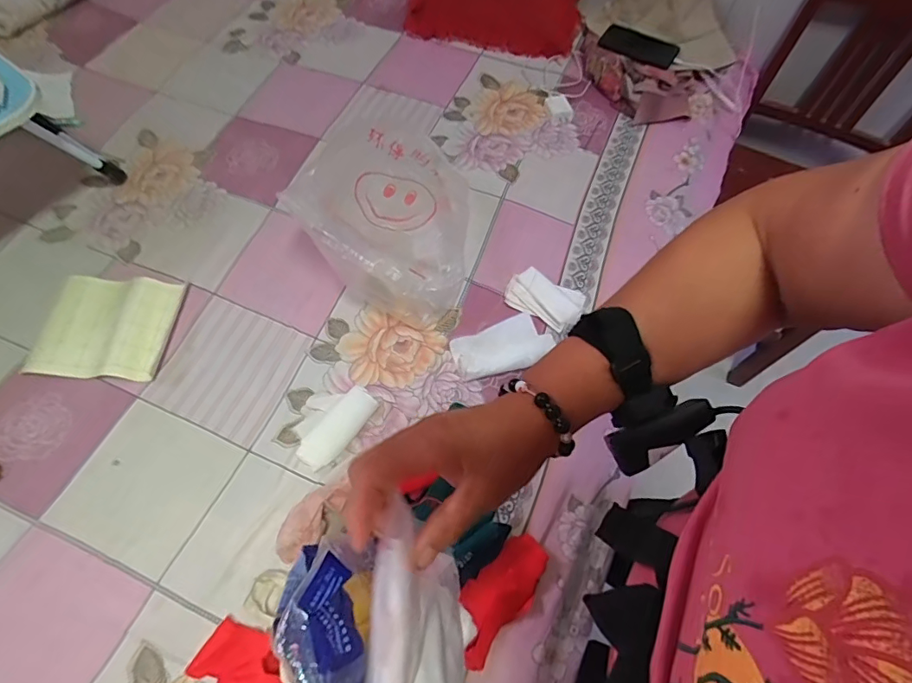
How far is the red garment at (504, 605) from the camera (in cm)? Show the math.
Endpoints: (547, 552), (465, 660)
True size ≈ 17.0 cm
Apparent size = √((547 - 465)² + (660 - 552)²) = 136 px
Focal length ≈ 500 px
Distance = focal length · true size / apparent size = 500 · 17.0 / 136 = 62.5 cm
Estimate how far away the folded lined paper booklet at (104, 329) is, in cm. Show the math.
Endpoints: (21, 371), (186, 285)
True size ≈ 30.2 cm
Apparent size = √((186 - 21)² + (371 - 285)²) = 186 px
Distance = focal length · true size / apparent size = 500 · 30.2 / 186 = 81.2 cm
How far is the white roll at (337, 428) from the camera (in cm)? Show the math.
Endpoints: (367, 392), (305, 464)
True size ≈ 14.3 cm
Apparent size = √((367 - 305)² + (464 - 392)²) = 95 px
Distance = focal length · true size / apparent size = 500 · 14.3 / 95 = 75.3 cm
